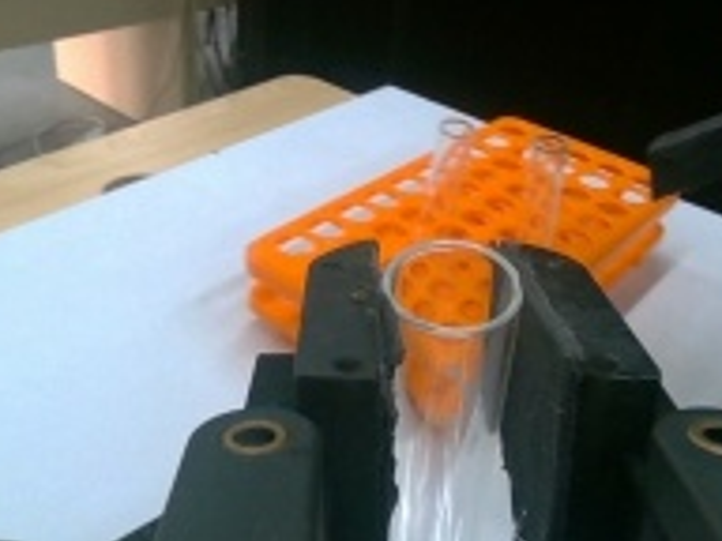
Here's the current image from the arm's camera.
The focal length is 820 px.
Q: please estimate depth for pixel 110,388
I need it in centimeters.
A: 36.0
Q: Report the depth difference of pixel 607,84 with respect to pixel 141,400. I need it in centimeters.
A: 85.6
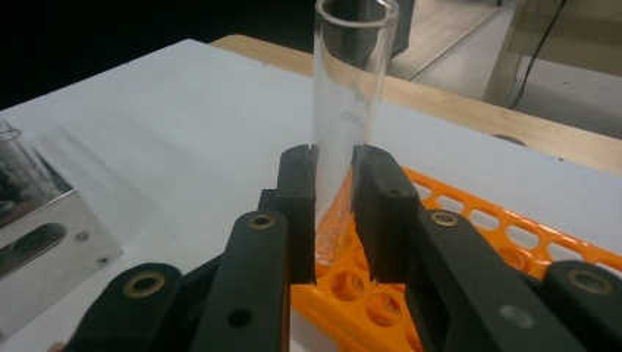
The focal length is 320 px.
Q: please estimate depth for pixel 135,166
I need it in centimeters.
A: 33.0
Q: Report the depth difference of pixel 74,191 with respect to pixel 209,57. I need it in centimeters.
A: -31.3
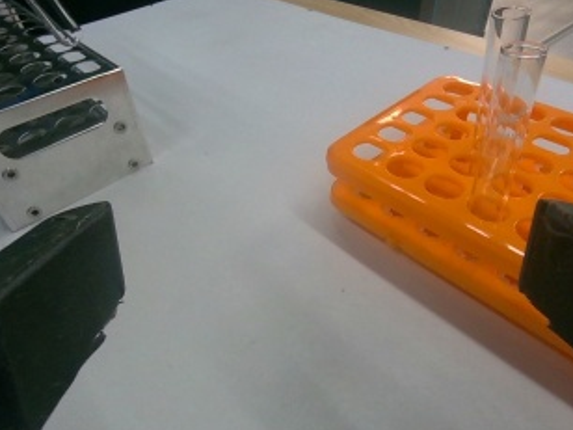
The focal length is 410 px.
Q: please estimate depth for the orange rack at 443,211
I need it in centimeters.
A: 18.1
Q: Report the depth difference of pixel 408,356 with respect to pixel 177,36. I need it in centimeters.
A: -30.3
